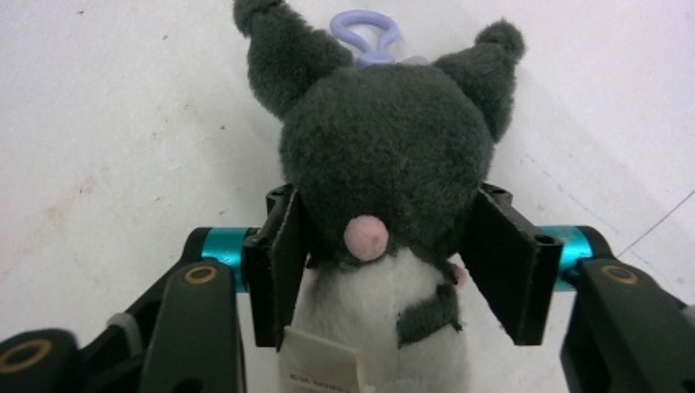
Depth-wise, how much farther is pixel (x=667, y=264) than the white tag at pixel (x=320, y=361), in inches? Answer: About 2.0 in
Pixel (x=118, y=135) — depth, in inches? Answer: About 5.9 in
Please tell me the depth of the small plush toy at pixel (x=386, y=164) as seen from the camera. Measure in inches. Answer: About 2.9 in
Given pixel (x=343, y=110) and pixel (x=574, y=51), return the one farther from the camera. Answer: Pixel (x=574, y=51)
